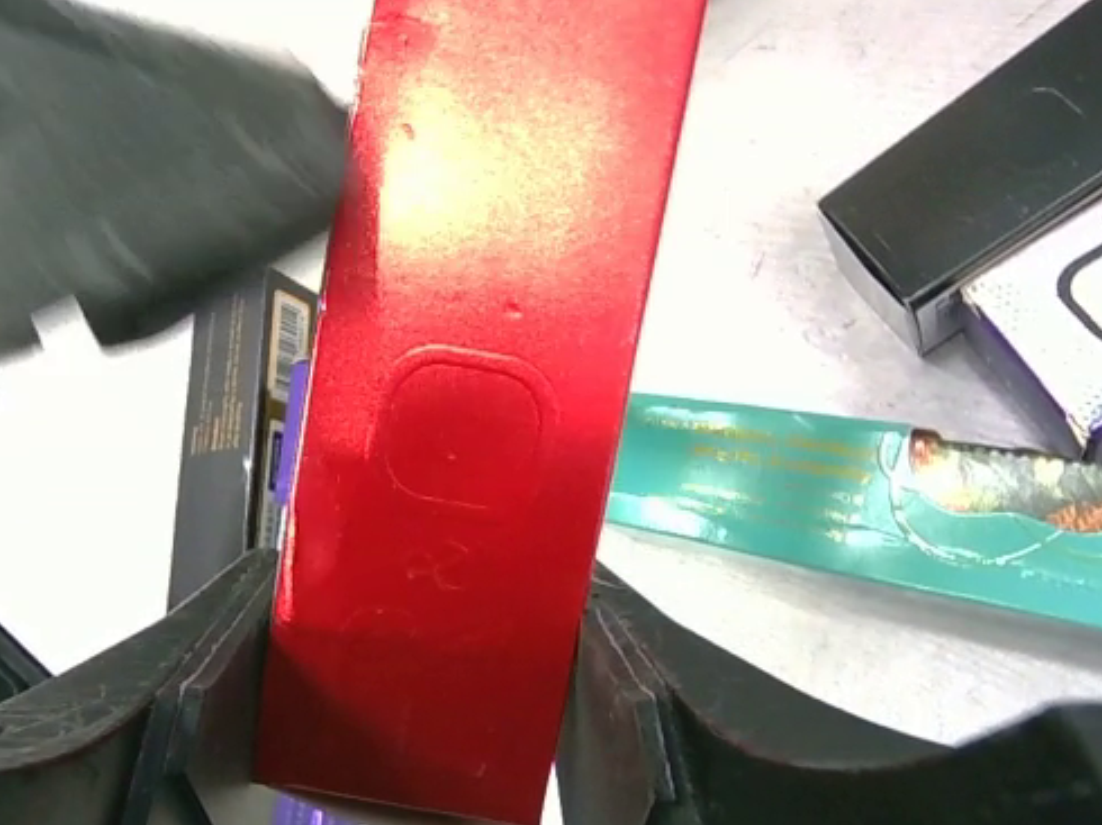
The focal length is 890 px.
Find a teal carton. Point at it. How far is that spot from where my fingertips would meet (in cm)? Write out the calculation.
Where the fingertips would meet: pixel (403, 556), depth ≈ 14.9 cm
Teal carton: pixel (853, 504), depth ≈ 21.7 cm
Ahead = object depth − fingertip depth = 21.7 − 14.9 = 6.8 cm
Right of the fingertips ≈ 11.0 cm
Down from the fingertips ≈ -0.4 cm
Straight-line distance = √(ahead² + right² + down²) = √(6.8² + 11.0² + (-0.4)²) = 12.9 cm
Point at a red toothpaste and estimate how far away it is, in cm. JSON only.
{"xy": [482, 313], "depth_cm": 10.6}
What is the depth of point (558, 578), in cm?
10.9
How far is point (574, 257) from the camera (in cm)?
10.5
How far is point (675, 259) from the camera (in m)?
0.31
